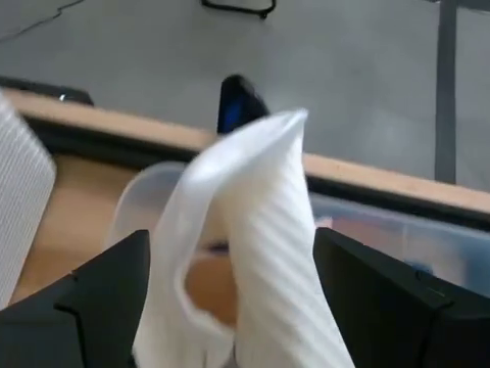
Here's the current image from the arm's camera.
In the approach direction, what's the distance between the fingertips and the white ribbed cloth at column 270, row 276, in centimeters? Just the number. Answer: 5.8
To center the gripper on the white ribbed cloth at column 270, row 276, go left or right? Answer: right
